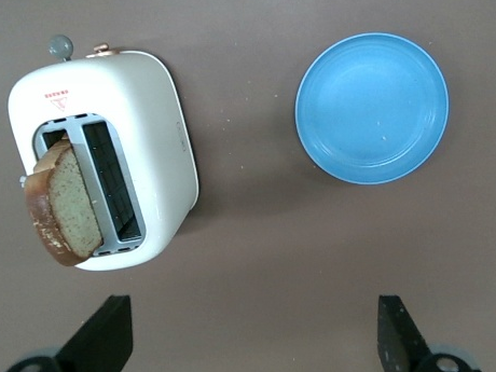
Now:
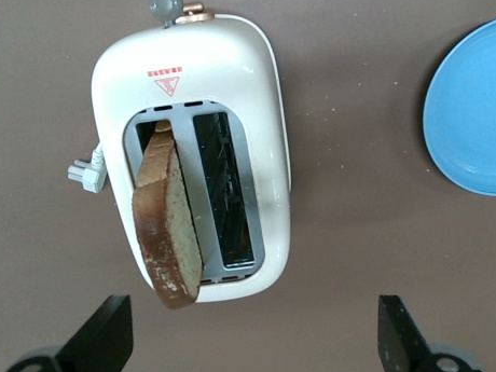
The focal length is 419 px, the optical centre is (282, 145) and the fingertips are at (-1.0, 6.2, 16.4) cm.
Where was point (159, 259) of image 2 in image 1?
[43, 222]
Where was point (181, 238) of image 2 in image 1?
[70, 212]
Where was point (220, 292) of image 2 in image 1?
[117, 261]
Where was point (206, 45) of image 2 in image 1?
[85, 73]
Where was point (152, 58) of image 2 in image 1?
[47, 85]
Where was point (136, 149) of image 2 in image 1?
[44, 151]
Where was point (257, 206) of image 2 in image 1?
[135, 190]
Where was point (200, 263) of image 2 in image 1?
[98, 237]
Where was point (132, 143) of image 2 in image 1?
[40, 147]
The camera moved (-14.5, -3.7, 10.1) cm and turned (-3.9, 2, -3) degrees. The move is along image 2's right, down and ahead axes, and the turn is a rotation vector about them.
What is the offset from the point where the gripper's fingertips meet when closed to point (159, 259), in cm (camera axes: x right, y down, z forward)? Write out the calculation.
Match in image 1: (43, 222)
Lens distortion: small
With the camera's turn undone = (43, 222) rotated by (3.9, -2, 3) degrees = (23, 181)
Shift in x = 23 - 159 = -136 px
Pixels from centre = 23 - 282 = -259 px
Depth = (focal length * move right - pixels from centre * move ahead) / shift = (419 * (-14.5) - (-259) * 10.1) / (-136) = (-6075.5 - (-2615.9)) / (-136) = -3459.6 / (-136) = 25.4 cm
Right of the camera = (x - centre x) * depth / focal length = (159 - 282) * 25.4 / 419 = -7.5 cm
Down from the camera = (y - centre y) * depth / focal length = (259 - 145) * 25.4 / 419 = 6.9 cm
From the fingertips = (right, down, depth) - fingertips = (-7.5, 6.9, 25.4) - (-1.0, 6.2, 16.4) = (-6.5, 0.7, 9.0) cm
If I closed now, would that point be between the fingertips? no
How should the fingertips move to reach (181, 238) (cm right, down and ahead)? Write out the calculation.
Match in image 1: (70, 212)
Lens distortion: small
With the camera's turn undone = (70, 212) rotated by (3.9, -2, 3) degrees = (50, 172)
Shift in x = 50 - 181 = -131 px
Pixels from centre = 50 - 282 = -232 px
Depth = (focal length * move right - pixels from centre * move ahead) / shift = (419 * (-14.5) - (-232) * 10.1) / (-131) = (-6075.5 - (-2343.2)) / (-131) = -3732.3 / (-131) = 28.5 cm
Right of the camera = (x - centre x) * depth / focal length = (181 - 282) * 28.5 / 419 = -6.9 cm
Down from the camera = (y - centre y) * depth / focal length = (238 - 145) * 28.5 / 419 = 6.3 cm
From the fingertips = (right, down, depth) - fingertips = (-6.9, 6.3, 28.5) - (-1.0, 6.2, 16.4) = (-5.9, 0.1, 12.1) cm
If I closed now, would that point be between the fingertips? no
